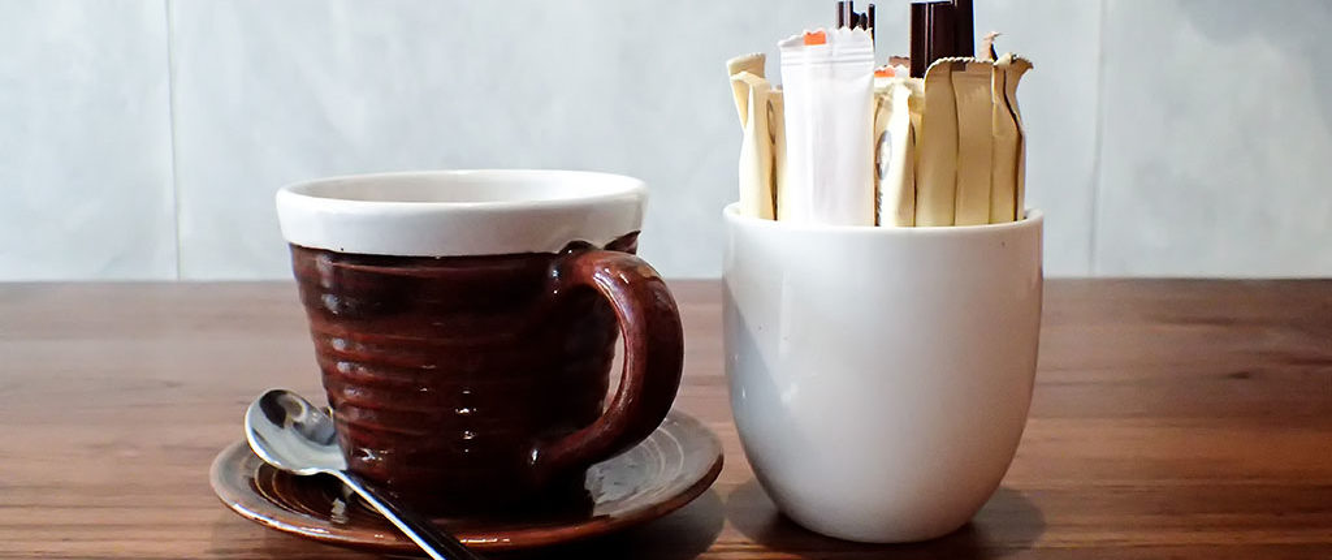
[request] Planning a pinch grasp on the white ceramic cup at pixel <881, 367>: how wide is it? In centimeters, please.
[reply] 7.2 centimeters.
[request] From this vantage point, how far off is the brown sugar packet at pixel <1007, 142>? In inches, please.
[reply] 16.8 inches.
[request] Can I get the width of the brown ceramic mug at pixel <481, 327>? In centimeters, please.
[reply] 8.2 centimeters.
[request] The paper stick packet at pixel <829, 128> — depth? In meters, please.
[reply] 0.429 meters.
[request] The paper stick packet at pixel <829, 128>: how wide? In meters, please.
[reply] 0.020 meters.
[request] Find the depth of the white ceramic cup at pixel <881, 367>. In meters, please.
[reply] 0.428 meters.
